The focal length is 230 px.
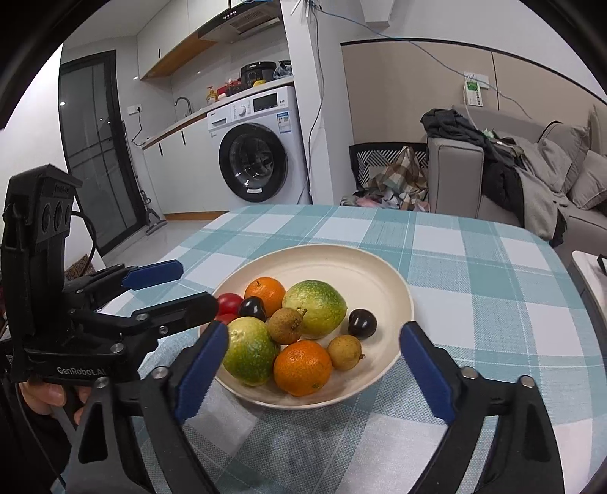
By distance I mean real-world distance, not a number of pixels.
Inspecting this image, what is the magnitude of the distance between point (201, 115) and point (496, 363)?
81.05 inches

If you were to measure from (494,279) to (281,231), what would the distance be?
35.7cm

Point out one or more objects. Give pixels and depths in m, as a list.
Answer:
- checked bench (474,266): 0.263 m

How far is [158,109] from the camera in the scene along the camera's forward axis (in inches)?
74.67

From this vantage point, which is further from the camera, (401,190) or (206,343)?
(401,190)

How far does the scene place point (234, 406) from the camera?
166mm

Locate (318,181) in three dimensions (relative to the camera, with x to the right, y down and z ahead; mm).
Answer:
(29, -483, 1339)

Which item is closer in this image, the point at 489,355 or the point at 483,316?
the point at 489,355

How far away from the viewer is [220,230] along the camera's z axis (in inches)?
18.61

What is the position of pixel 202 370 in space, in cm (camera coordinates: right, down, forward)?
(-4.2, 4.1, 7.4)

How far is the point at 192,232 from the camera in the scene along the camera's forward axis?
1918 millimetres

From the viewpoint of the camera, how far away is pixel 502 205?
768mm

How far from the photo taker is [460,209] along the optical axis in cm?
89.9

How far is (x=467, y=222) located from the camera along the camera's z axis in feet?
1.178

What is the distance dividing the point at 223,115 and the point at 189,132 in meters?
0.588

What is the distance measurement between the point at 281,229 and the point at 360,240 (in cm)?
15.4

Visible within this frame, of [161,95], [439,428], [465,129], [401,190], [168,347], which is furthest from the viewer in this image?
[161,95]

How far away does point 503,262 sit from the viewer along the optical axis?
0.257 m
